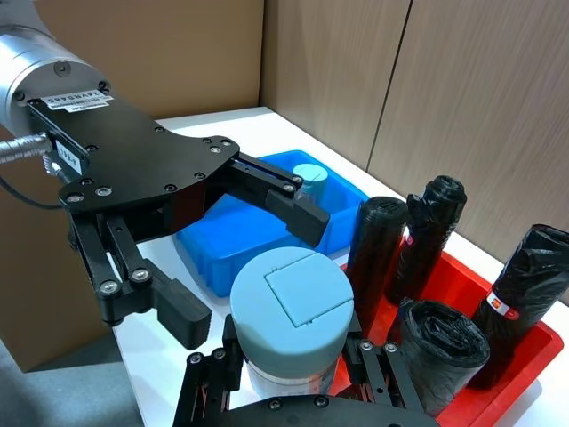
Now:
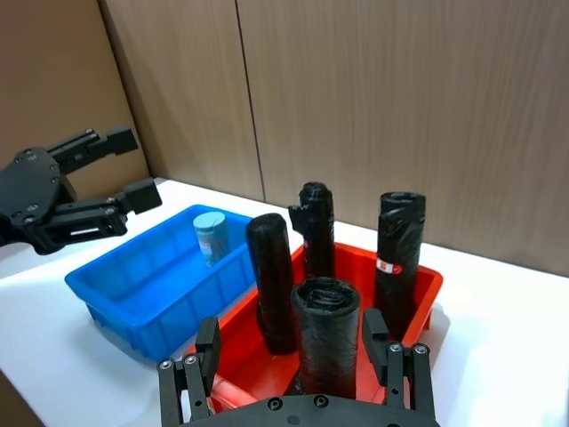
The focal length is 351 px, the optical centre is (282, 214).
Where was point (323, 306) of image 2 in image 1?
[440, 343]
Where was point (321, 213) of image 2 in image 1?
[445, 216]
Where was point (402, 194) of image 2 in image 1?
[561, 233]
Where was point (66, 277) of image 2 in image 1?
hidden
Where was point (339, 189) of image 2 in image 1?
hidden
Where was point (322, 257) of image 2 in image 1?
[421, 261]
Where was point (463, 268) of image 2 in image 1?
out of view
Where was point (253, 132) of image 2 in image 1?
[385, 93]
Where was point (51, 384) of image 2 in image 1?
hidden
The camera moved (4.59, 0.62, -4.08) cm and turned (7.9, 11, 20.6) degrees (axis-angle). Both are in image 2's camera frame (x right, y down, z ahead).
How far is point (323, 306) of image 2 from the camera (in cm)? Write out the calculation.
Same point in image 1: (440, 343)
Lens distortion: small
Corrected for the turn = (440, 343) rotated by (-7.9, -11, -20.6) degrees = (413, 336)
Disparity in x = 413 - 323 = 90 px
Pixels from centre = 413 - 282 = 131 px
Depth = (focal length * move right - pixels from centre * move ahead) / disparity = (351 * 4.59 - 131 * (-4.08)) / 90 = (1611.09 - (-534.48)) / 90 = 2145.57 / 90 = 23.8 cm
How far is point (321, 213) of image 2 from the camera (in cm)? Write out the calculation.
Same point in image 1: (445, 216)
Lens distortion: small
Corrected for the turn = (445, 216) rotated by (-7.9, -11, -20.6) degrees = (370, 220)
Disparity in x = 370 - 321 = 49 px
Pixels from centre = 370 - 282 = 88 px
Depth = (focal length * move right - pixels from centre * move ahead) / disparity = (351 * 4.59 - 88 * (-4.08)) / 49 = (1611.09 - (-359.04)) / 49 = 1970.13 / 49 = 40.2 cm
